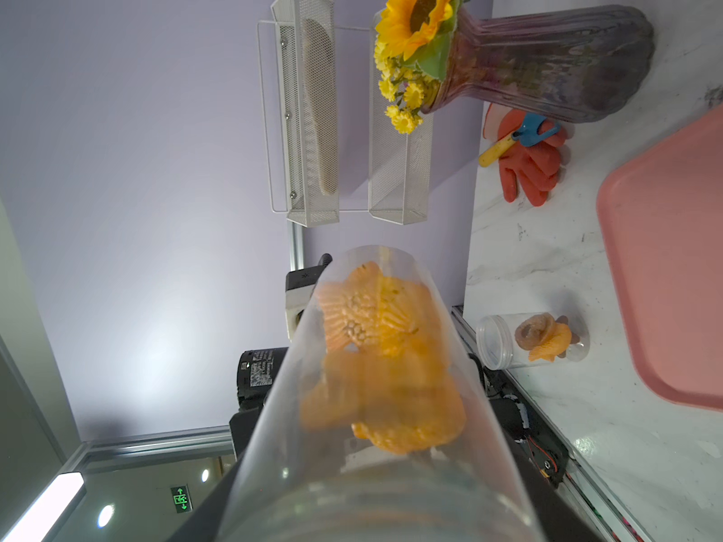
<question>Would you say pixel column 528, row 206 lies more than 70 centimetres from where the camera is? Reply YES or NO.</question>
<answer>NO</answer>
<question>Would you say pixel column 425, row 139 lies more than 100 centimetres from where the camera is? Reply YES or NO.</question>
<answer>NO</answer>
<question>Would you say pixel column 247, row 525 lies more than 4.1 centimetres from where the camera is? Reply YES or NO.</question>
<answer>YES</answer>
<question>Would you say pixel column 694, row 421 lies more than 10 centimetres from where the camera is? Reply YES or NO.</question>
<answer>YES</answer>
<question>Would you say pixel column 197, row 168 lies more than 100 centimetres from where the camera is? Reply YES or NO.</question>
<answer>NO</answer>
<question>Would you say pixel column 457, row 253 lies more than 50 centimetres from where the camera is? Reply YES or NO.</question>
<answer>YES</answer>
